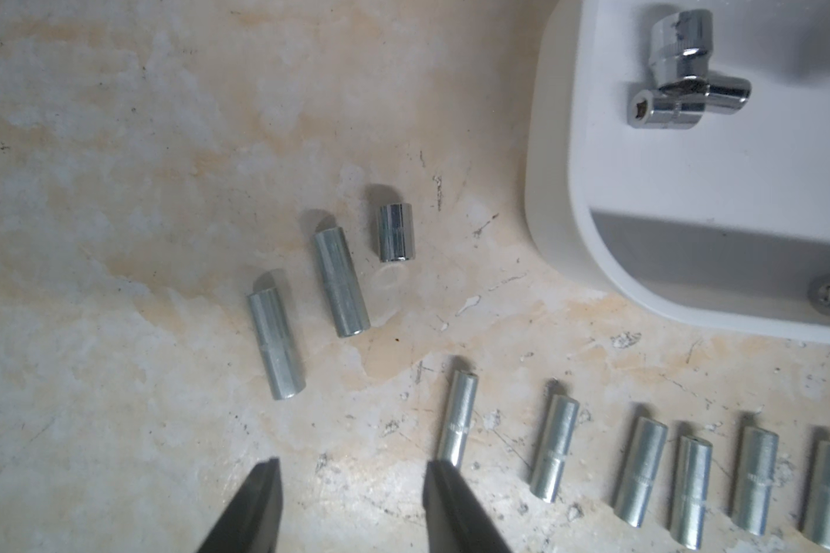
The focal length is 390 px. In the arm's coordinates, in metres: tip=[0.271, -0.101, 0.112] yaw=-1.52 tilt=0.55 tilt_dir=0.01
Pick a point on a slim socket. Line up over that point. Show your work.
Slim socket: at (645, 450)
Going straight down, the gripper lands at: (358, 383)
Error right in the image ≈ 0.139 m
Error up in the image ≈ -0.029 m
Image right, in the arm's axes = (cos(yaw), sin(yaw)) = (cos(-1.52), sin(-1.52)) = (0.051, -0.999)
Image up, in the arm's axes = (-sin(yaw), cos(yaw)) = (0.999, 0.051)
Move = error right · image right + error up · image up = 0.139 · (0.051, -0.999) + (-0.029) · (0.999, 0.051) = (-0.022, -0.140) m
Target = tip + move = (0.271, -0.101) + (-0.022, -0.140) = (0.249, -0.241) m
Distance to move = √((-0.022)² + (-0.140)²) = 0.142 m
Lined up to begin with (within 0.02 m)? 0.142 ≥ 0.02, so no
